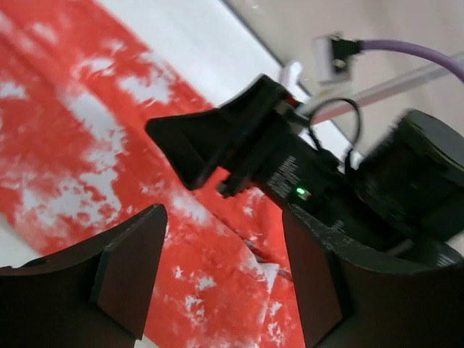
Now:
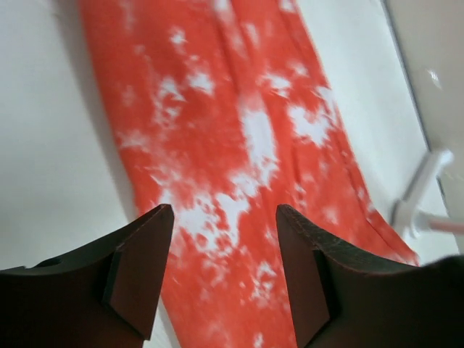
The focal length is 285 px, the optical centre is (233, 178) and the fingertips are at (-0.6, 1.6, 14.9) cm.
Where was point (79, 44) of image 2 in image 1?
out of view
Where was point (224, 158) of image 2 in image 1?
[70, 145]
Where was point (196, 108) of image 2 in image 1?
[18, 113]
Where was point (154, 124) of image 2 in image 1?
out of view
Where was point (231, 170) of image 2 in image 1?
[82, 151]
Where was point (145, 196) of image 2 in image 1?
[6, 202]
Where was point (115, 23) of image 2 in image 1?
out of view
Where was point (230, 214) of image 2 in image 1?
[102, 186]
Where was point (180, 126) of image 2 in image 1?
[11, 134]
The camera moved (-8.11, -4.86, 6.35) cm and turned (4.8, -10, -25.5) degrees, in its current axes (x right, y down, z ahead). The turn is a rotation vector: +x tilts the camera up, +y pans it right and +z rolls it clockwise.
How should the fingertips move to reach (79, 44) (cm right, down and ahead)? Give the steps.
Match in image 1: out of view, so can't triangulate
Depth: about 19.8 cm
Right of the camera: about -10.9 cm
Down from the camera: about -9.4 cm
From the fingertips = (right, down, depth) - fingertips = (-10.9, -9.4, 19.8) - (-0.6, 1.6, 14.9) = (-10.3, -11.0, 4.9) cm
If I closed now, would that point be between the fingertips? no
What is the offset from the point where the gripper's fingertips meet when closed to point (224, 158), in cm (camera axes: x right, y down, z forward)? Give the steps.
Match in image 1: (70, 145)
Lens distortion: small
With the camera's turn undone = (70, 145) rotated by (-4.8, 10, 25.5) degrees = (153, 119)
Parallax in x = 153 - 224 = -71 px
Pixels from centre = 153 - 233 = -80 px
Depth = (focal length * move right - pixels from centre * move ahead) / parallax = (285 * (-8.11) - (-80) * 6.35) / (-71) = (-2311.35 - (-508)) / (-71) = -1803.35 / (-71) = 25.4 cm
Right of the camera = (x - centre x) * depth / focal length = (224 - 233) * 25.4 / 285 = -0.8 cm
Down from the camera = (y - centre y) * depth / focal length = (158 - 178) * 25.4 / 285 = -1.8 cm
From the fingertips = (right, down, depth) - fingertips = (-0.8, -1.8, 25.4) - (-0.6, 1.6, 14.9) = (-0.2, -3.4, 10.5) cm
If I closed now, would that point be between the fingertips? no
